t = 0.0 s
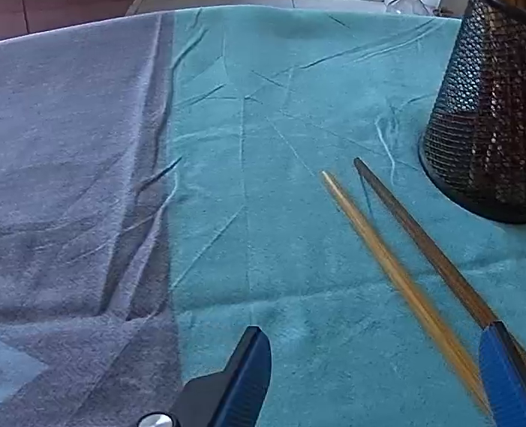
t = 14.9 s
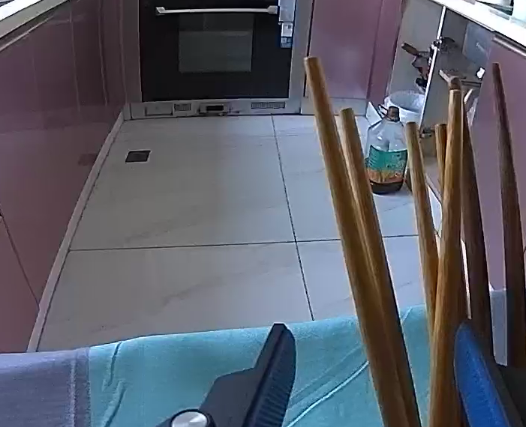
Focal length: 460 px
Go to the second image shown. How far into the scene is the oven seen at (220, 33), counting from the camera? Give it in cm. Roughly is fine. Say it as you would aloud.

Two hundred seven centimetres

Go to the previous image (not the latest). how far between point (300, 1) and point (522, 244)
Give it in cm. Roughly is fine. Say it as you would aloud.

Two hundred twenty-four centimetres

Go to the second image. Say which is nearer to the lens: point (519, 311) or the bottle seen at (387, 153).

Point (519, 311)

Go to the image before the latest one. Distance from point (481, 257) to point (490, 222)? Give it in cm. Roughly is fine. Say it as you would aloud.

Two centimetres

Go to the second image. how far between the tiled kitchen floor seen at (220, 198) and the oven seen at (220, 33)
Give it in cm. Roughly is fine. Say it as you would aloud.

Eighty-six centimetres

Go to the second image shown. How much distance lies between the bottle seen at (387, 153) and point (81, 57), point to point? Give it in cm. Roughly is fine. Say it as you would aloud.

One hundred twenty centimetres

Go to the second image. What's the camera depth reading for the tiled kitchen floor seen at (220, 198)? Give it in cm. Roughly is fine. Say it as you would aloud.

One hundred seventy-two centimetres

